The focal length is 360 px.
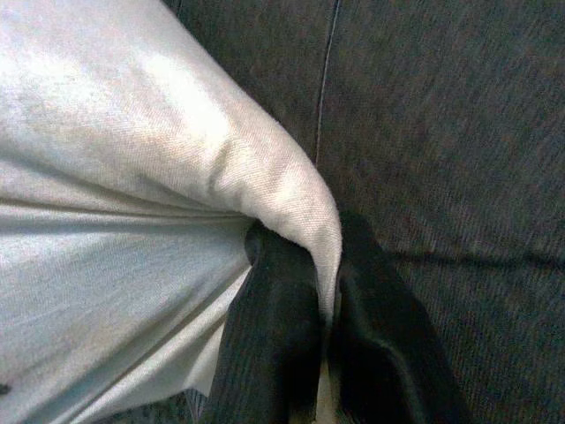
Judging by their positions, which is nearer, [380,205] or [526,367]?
[526,367]

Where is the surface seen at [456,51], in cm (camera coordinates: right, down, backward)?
(4.5, -4.0, -9.2)

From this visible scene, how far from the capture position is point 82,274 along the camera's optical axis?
0.289ft

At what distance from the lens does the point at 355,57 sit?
4.27 inches

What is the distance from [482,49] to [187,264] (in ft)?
0.296

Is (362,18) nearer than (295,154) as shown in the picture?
No

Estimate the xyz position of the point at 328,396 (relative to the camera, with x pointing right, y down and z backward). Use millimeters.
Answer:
(9, 36, -69)

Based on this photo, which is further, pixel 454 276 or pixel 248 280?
pixel 454 276

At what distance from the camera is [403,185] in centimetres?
9.4

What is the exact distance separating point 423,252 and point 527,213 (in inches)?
0.93

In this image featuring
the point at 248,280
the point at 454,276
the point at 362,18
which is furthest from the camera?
the point at 362,18

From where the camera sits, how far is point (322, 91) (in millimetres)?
114

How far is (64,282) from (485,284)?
0.099 metres

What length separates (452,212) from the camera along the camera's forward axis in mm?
86

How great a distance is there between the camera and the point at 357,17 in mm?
110

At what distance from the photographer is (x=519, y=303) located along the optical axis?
0.077 metres

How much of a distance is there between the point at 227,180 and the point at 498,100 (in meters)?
0.066

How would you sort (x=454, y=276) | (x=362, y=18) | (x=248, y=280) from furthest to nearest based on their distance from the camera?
(x=362, y=18) > (x=454, y=276) > (x=248, y=280)

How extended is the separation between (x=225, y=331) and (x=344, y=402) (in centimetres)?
2.6

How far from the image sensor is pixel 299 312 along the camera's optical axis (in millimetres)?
59

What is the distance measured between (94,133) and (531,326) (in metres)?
0.098

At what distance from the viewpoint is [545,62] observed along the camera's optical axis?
0.263 ft

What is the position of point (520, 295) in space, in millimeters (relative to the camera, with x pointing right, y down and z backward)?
(51, 19, -77)
